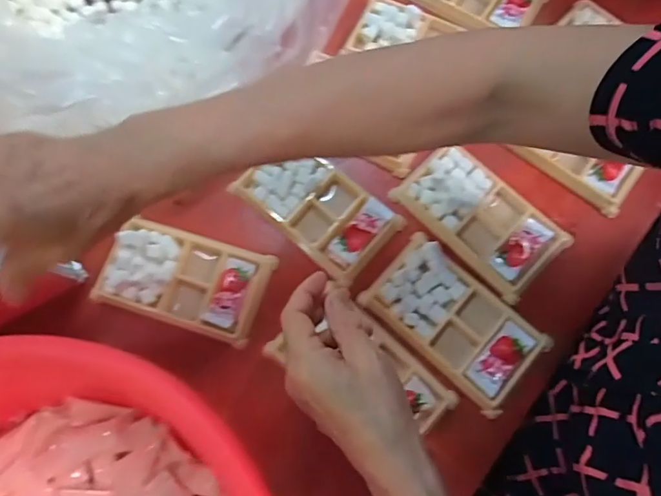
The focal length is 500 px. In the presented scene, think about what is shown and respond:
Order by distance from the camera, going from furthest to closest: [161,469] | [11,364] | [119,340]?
[119,340], [161,469], [11,364]

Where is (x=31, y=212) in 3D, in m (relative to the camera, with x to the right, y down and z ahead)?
(-0.154, -0.018, 0.256)

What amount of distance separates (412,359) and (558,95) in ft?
0.71

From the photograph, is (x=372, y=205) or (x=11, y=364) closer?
(x=11, y=364)

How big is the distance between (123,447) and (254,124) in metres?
0.26

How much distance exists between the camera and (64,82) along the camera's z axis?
1.208 ft

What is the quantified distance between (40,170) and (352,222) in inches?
9.16

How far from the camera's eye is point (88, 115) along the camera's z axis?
382 millimetres

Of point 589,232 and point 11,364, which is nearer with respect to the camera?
point 11,364

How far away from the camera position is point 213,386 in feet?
1.30

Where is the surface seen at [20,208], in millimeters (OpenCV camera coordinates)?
(-158, -20, 253)

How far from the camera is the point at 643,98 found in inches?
9.61

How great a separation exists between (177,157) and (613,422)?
29.8 centimetres

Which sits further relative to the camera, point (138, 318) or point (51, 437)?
point (138, 318)

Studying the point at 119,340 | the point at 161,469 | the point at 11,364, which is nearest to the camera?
the point at 11,364

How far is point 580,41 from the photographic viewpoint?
25.4 centimetres

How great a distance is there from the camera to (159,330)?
0.41 meters

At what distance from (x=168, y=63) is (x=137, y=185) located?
202 mm

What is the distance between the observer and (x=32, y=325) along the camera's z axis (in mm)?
409

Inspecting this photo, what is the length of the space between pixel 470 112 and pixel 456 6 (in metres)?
0.26

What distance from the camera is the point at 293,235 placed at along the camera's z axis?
41.8 centimetres

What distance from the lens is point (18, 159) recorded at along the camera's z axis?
0.869 feet

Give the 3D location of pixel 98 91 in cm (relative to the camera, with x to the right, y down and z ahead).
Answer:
(-17.7, -11.9, 37.8)
